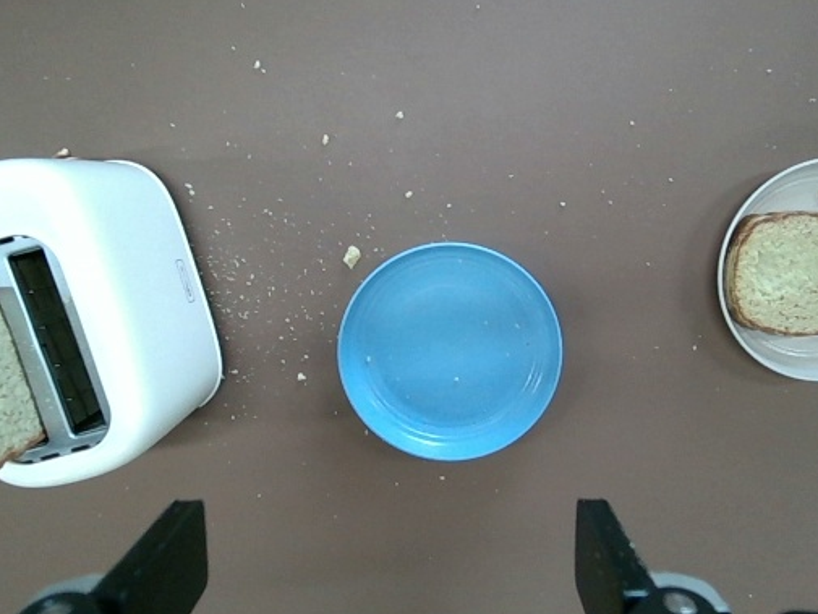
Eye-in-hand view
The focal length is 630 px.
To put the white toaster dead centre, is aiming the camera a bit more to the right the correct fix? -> No
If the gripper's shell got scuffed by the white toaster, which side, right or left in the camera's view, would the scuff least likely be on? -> Right
